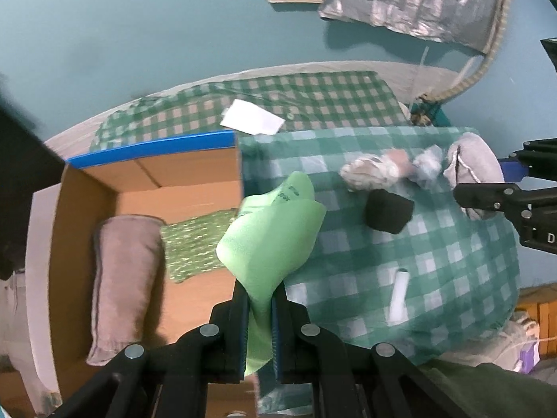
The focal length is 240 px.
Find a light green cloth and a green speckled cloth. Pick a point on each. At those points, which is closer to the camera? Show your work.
Light green cloth: pixel (272, 236), depth ≈ 11.7 cm
Green speckled cloth: pixel (194, 244), depth ≈ 30.0 cm
Comparison: 11.7 < 30.0
Closer: light green cloth
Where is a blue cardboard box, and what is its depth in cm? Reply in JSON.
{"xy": [155, 145], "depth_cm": 24.0}
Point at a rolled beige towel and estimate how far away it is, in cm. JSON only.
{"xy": [123, 282], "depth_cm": 25.5}
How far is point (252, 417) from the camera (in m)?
0.20
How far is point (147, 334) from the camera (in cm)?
27.8
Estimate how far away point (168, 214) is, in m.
0.33
